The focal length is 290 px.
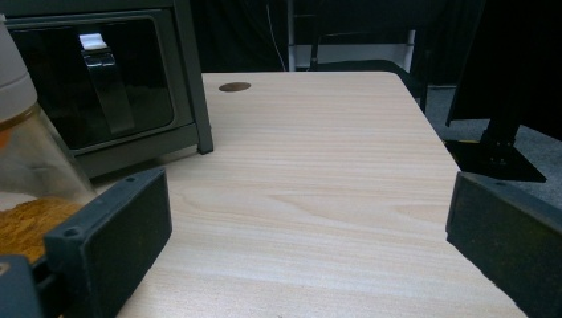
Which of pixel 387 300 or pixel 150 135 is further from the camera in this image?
pixel 150 135

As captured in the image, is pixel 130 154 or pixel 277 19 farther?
pixel 277 19

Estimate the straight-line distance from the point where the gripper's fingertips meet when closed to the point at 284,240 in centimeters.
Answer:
2.6

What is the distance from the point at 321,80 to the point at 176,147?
0.185m

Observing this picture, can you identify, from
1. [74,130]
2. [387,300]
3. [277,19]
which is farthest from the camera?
[277,19]

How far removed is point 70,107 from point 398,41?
109.0 cm

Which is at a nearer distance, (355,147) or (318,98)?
(355,147)

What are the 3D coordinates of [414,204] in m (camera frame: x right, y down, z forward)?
(0.057, 0.019, 0.122)

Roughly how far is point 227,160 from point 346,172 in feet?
0.217

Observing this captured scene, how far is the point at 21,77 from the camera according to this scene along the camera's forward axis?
62mm

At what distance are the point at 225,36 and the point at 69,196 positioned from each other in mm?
2211

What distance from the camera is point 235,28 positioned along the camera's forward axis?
202.5 centimetres

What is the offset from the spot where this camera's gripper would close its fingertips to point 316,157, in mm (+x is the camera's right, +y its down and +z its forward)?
(11, -8, 49)

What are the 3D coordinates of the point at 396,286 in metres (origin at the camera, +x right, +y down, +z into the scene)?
(0.036, 0.040, 0.090)

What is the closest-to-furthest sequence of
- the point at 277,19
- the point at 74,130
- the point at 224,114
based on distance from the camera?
the point at 74,130, the point at 224,114, the point at 277,19

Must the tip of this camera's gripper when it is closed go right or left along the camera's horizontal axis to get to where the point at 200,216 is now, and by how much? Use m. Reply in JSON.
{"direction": "left", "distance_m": 0.043}

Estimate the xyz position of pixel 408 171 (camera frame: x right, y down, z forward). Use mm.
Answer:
(64, 6, 144)

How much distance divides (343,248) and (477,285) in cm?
4.2

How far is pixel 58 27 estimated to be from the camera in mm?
109

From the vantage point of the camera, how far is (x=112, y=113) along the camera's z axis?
11.9 centimetres

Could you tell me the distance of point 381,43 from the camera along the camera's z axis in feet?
3.356

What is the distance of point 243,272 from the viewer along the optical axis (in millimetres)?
98

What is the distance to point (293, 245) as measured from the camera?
107 millimetres

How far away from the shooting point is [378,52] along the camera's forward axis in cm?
103.8

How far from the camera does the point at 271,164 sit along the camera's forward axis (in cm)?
15.7

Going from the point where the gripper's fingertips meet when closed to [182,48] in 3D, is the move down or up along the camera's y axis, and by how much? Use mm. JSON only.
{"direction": "up", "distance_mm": 58}

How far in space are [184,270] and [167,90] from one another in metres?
0.086
